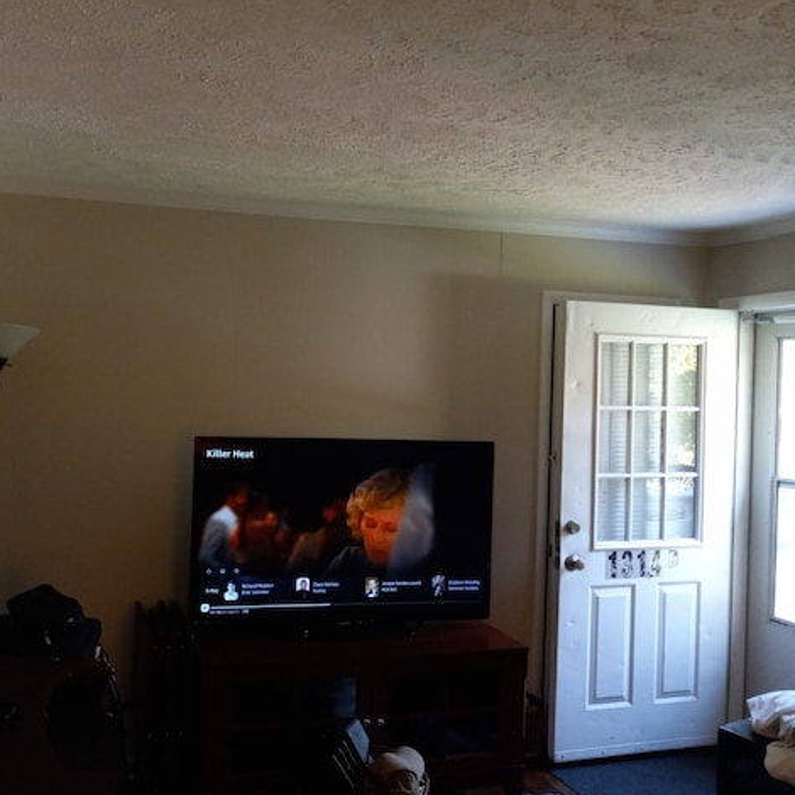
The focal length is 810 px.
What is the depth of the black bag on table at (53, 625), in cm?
277.5
